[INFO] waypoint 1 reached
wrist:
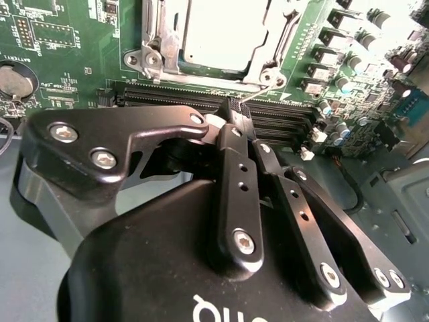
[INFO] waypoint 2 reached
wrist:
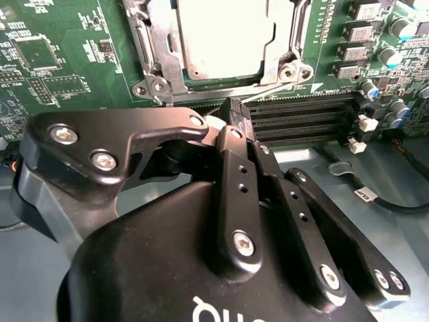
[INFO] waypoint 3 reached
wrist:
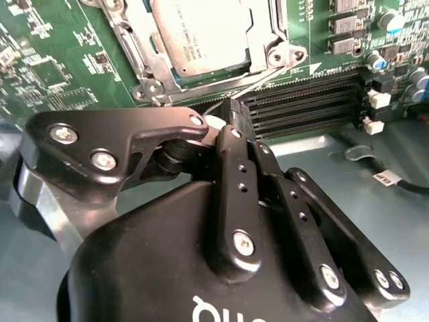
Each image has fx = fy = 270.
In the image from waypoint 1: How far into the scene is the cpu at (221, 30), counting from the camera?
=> Approximately 143 mm.
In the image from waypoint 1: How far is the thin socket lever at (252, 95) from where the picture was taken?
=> 183 mm, roughly.
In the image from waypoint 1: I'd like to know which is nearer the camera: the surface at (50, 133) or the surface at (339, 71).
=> The surface at (50, 133), it seems.
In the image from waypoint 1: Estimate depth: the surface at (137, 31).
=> Estimated at 146 mm.
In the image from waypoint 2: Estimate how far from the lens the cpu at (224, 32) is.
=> Roughly 125 mm from the viewpoint.
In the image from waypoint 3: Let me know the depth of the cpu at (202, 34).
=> That's 131 mm.
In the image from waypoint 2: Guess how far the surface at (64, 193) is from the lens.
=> It's 71 mm away.
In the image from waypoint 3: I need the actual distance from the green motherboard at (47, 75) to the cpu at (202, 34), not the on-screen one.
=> Somewhere around 95 mm.
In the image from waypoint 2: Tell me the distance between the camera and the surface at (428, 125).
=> The surface at (428, 125) sits about 192 mm away.
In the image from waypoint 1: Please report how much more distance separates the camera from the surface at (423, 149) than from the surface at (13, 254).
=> 65 mm.
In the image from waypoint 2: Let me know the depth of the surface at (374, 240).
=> Roughly 158 mm from the viewpoint.
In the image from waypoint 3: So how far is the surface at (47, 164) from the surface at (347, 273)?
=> I get 101 mm.
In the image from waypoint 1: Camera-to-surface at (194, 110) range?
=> 123 mm, roughly.
